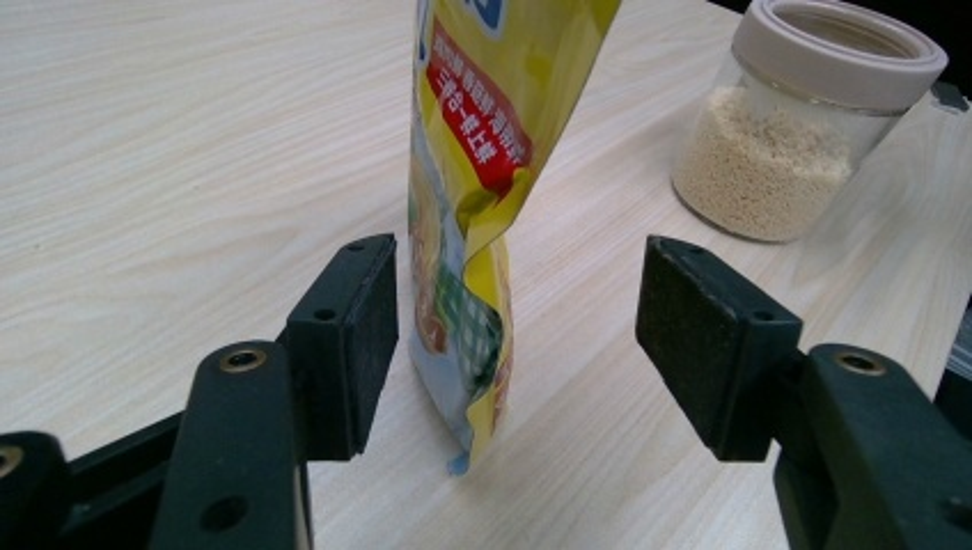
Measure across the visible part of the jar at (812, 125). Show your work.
True size ≈ 7.2 cm
Endpoints: (718, 78), (865, 152)
Apparent size = √((865 − 718)² + (152 − 78)²) = 165 px
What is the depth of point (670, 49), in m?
0.420
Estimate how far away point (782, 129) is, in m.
0.218
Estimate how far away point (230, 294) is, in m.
0.198
